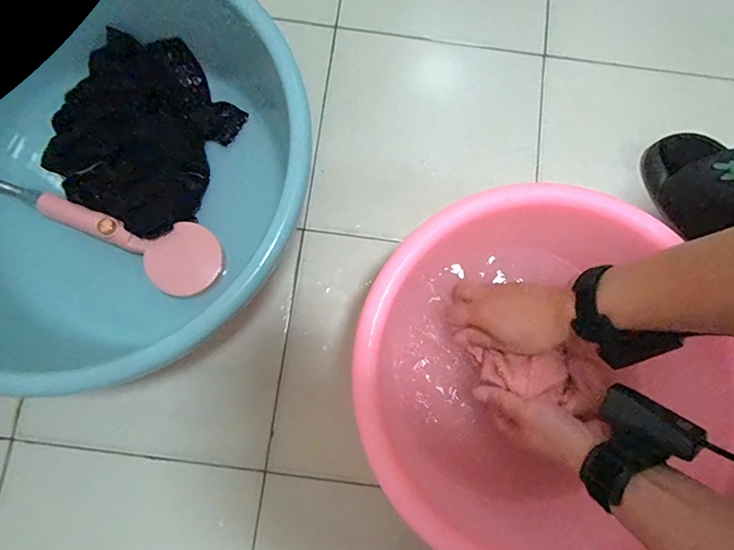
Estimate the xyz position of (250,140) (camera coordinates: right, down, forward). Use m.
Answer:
(-0.150, -0.173, 0.591)

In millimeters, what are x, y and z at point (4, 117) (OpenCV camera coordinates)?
(-429, -187, 544)

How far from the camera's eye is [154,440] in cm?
52.9

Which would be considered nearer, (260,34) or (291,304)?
(260,34)

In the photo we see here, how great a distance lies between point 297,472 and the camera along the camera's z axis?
546 millimetres

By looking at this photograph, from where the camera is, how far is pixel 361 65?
2.025ft

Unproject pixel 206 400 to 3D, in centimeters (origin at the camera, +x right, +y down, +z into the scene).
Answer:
(-19.0, 14.9, 54.3)

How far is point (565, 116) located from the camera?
24.89 inches

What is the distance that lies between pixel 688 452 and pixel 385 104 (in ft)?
1.636

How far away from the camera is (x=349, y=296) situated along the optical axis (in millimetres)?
585

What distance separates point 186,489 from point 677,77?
2.869 ft

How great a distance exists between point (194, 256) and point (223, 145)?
154 millimetres

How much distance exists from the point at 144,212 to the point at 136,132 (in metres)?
0.111

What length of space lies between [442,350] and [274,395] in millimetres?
212

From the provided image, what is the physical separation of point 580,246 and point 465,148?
0.661 feet

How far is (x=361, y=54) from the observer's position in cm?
62.3

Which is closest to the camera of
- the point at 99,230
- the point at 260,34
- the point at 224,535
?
the point at 260,34

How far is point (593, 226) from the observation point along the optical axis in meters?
0.494

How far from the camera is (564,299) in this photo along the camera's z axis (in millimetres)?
416

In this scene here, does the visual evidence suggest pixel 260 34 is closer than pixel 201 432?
Yes

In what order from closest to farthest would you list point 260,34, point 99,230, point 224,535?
point 260,34 → point 99,230 → point 224,535

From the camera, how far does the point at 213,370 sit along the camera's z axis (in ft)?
1.804

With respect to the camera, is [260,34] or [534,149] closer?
[260,34]
